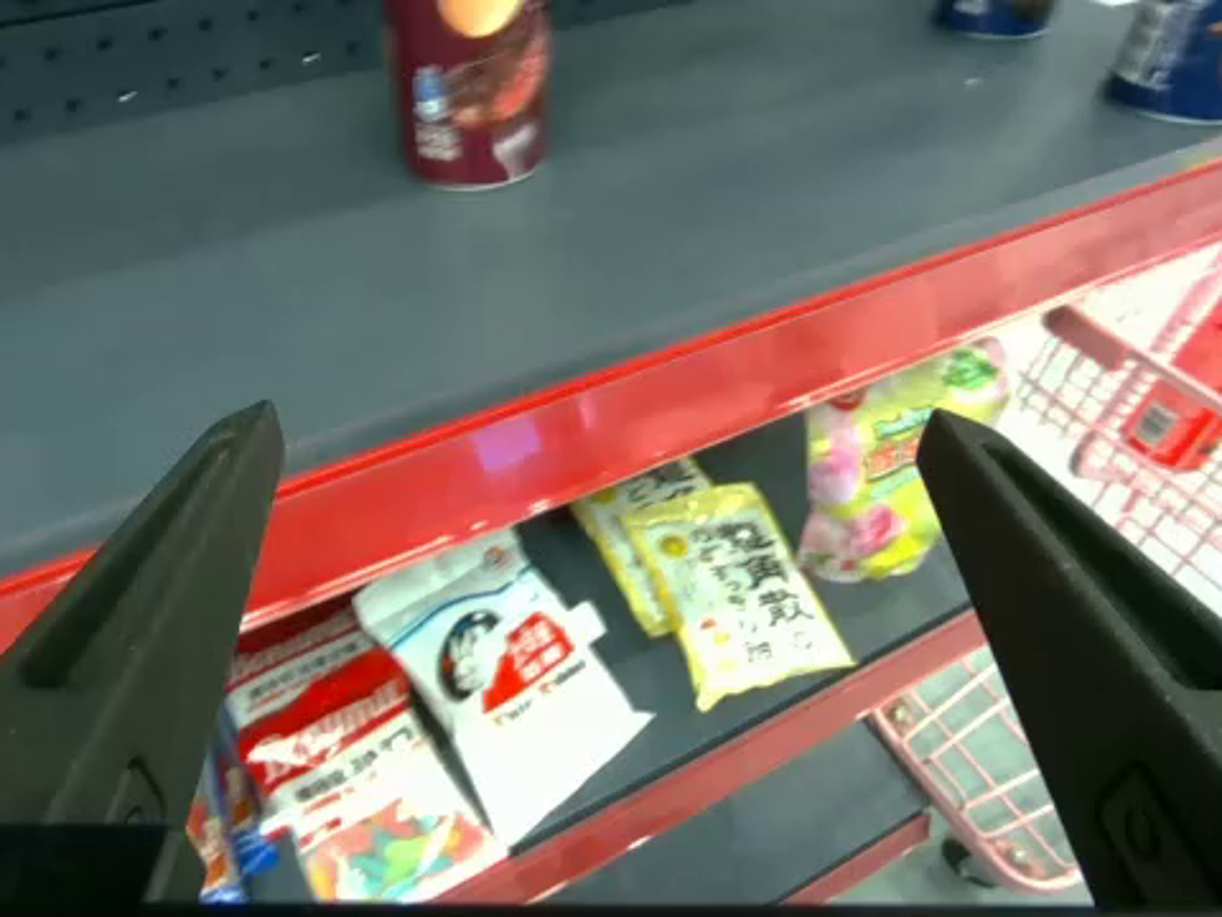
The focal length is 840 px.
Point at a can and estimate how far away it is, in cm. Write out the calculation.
Location: (469, 47)
Edge pixels: (395, 94), (546, 94)
Span in pixels = 546 − 395 = 151 px
Physical span ≈ 6.3 cm
Depth = focal length × physical span ÷ span in pixels = 840 × 6.3 ÷ 151 = 35.0 cm
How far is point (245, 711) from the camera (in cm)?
60.5
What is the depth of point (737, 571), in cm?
68.6
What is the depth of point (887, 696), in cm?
68.7
